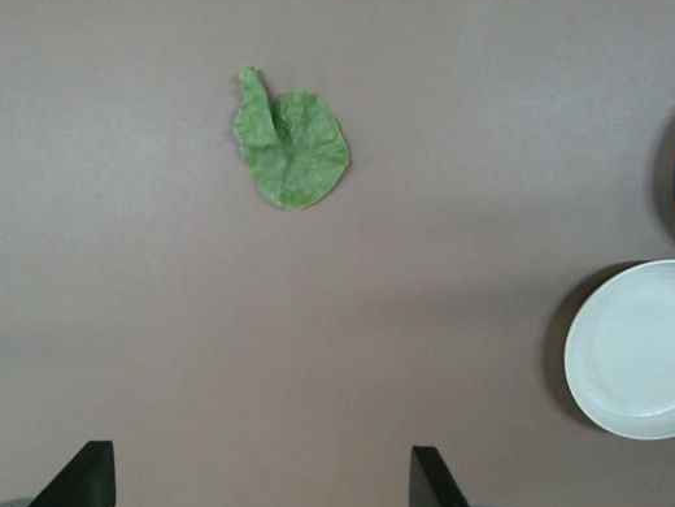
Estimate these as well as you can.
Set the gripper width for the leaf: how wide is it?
Approximately 9.7 cm.

